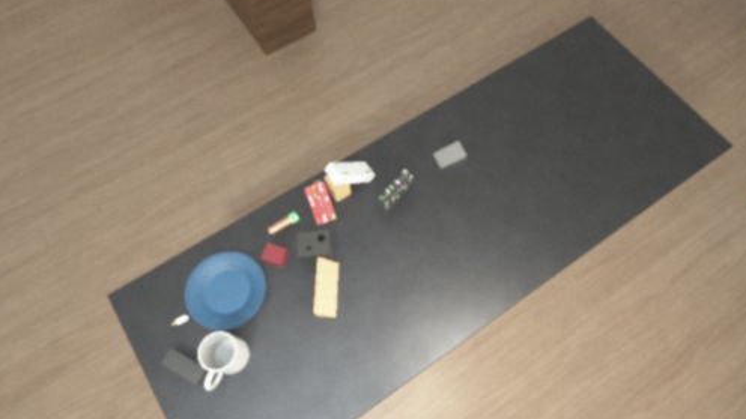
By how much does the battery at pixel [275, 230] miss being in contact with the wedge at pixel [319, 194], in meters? 0.04
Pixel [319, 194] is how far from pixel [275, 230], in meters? 0.13
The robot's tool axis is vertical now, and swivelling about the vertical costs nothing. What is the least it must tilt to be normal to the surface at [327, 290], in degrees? 49
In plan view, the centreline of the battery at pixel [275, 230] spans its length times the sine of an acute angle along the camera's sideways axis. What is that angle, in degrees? 57
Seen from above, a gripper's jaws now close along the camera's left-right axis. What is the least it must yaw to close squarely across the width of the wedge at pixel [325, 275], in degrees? 3
